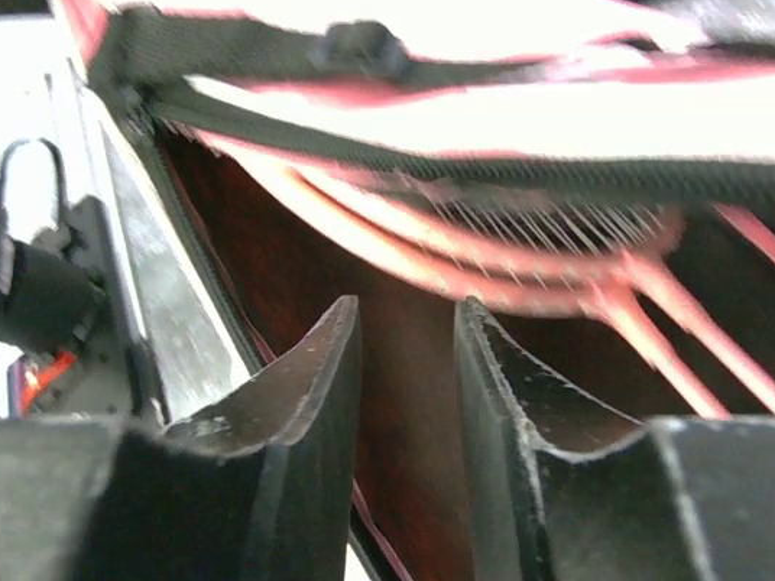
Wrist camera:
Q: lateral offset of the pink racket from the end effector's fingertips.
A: 0.4 inches right.
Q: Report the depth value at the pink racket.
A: 6.5 inches.
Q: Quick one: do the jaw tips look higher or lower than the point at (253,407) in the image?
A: Higher.
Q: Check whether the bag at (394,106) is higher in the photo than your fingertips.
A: Yes.
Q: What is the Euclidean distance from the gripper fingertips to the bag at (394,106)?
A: 1.9 inches.
